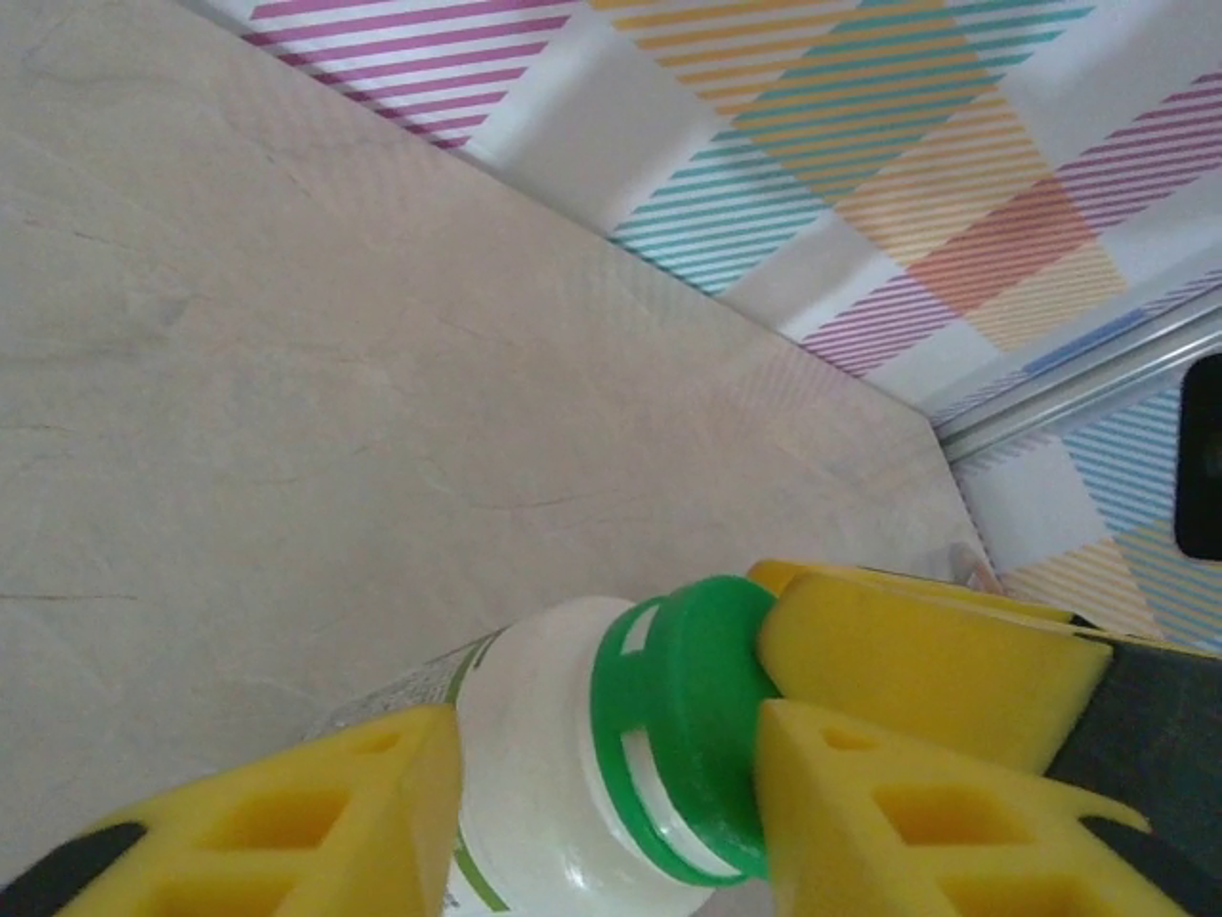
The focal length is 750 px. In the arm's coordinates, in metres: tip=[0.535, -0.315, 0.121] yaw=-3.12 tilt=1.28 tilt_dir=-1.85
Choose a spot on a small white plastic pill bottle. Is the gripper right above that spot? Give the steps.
Small white plastic pill bottle: at (537, 767)
Spot straight below the gripper: (601, 746)
Error right in the picture ≈ 0.000 m
Error up in the picture ≈ 0.001 m
Picture right, in the arm's axes = (cos(yaw), sin(yaw)) = (cos(-3.12), sin(-3.12)) = (-1.000, -0.022)
Picture up, in the arm's axes = (-sin(yaw), cos(yaw)) = (0.022, -1.000)
Move = error right × picture right + error up × picture up = 0.000 × (-1.000, -0.022) + 0.001 × (0.022, -1.000) = (0.000, -0.001) m
New position = tip + move = (0.535, -0.315) + (0.000, -0.001) = (0.535, -0.316) m
Length of the move = √(0.000² + (-0.001)²) = 0.001 m
Lined up (within 0.02 m)? 0.001 < 0.02, so yes
